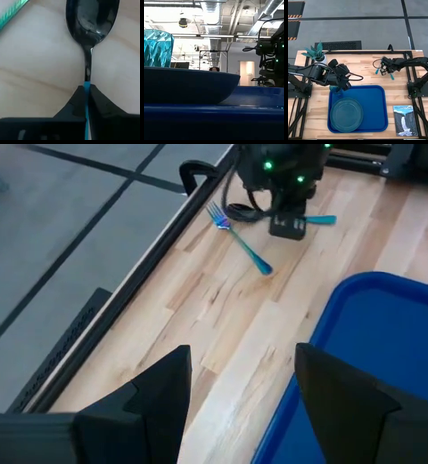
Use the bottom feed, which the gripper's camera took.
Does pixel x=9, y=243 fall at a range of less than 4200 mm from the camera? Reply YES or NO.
YES

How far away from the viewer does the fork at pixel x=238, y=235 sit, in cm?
56.5 cm

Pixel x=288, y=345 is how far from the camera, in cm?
44.1 cm

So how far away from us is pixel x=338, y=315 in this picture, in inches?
17.3 in

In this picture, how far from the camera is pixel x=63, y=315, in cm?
173.9 cm

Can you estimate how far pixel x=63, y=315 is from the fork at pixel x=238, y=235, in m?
1.532 m

